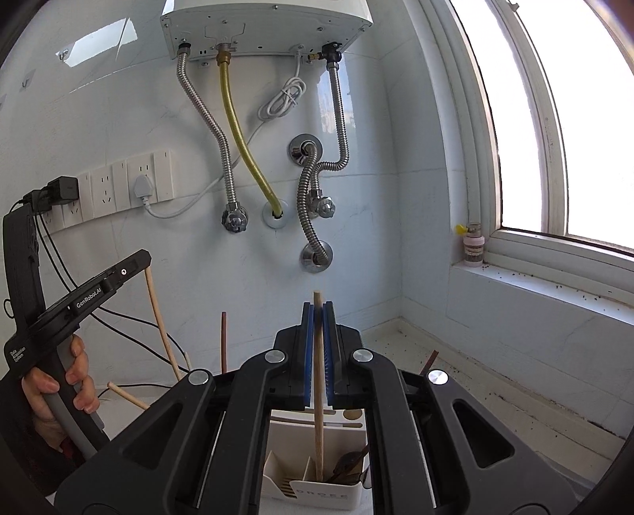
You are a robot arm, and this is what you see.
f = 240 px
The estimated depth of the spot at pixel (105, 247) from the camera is 13 inches.
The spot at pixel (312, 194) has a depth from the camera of 16 inches.
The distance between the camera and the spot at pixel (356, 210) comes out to 20 inches.
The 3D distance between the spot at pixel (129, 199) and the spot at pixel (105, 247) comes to 4 inches.
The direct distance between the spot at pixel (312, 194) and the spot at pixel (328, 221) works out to 3 inches.
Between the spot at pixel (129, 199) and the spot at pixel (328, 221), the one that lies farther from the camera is the spot at pixel (328, 221).
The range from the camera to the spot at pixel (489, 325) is 14 inches.
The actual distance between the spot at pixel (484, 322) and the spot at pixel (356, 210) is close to 13 inches.
